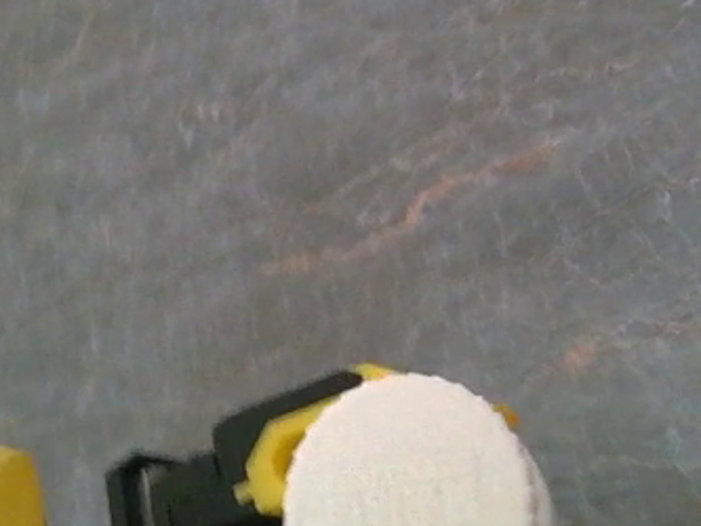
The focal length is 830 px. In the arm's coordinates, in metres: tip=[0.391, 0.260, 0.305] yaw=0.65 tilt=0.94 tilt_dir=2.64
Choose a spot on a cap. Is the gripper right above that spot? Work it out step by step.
Cap: at (415, 510)
Going straight down, the gripper lands at: (516, 493)
Error right in the image ≈ -0.015 m
Error up in the image ≈ -0.002 m
Image right, in the arm's axes = (cos(yaw), sin(yaw)) = (cos(0.65), sin(0.65)) = (0.796, 0.605)
Image up, in the arm's axes = (-sin(yaw), cos(yaw)) = (-0.605, 0.796)
Move = error right × image right + error up × image up = -0.015 × (0.796, 0.605) + (-0.002) × (-0.605, 0.796) = (-0.011, -0.011) m
Goal = tip + move = (0.391, 0.260) + (-0.011, -0.011) = (0.380, 0.249) m
Distance to move = √((-0.011)² + (-0.011)²) = 0.016 m
Lined up (within 0.02 m)? 0.016 < 0.02, so yes
